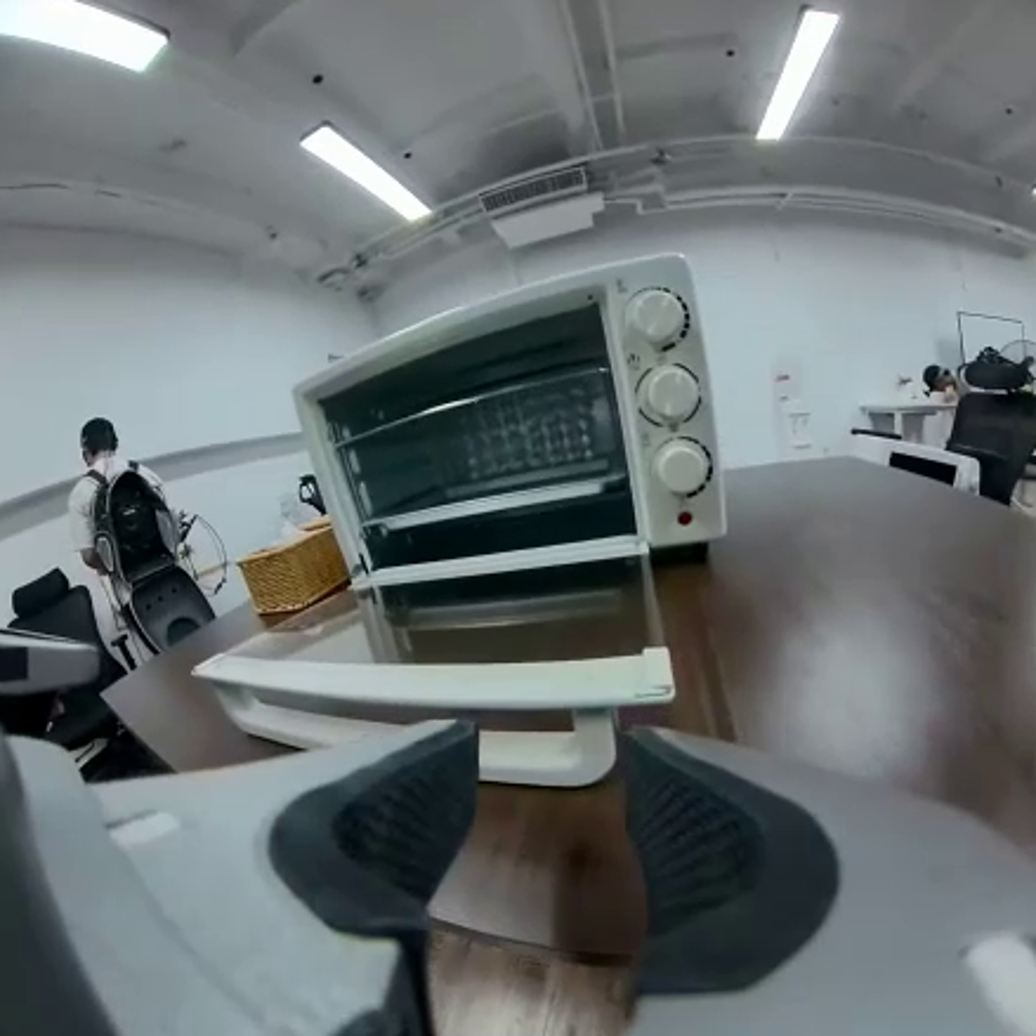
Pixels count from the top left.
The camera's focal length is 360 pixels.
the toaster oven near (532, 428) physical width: 10 inches
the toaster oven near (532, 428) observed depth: 21 inches
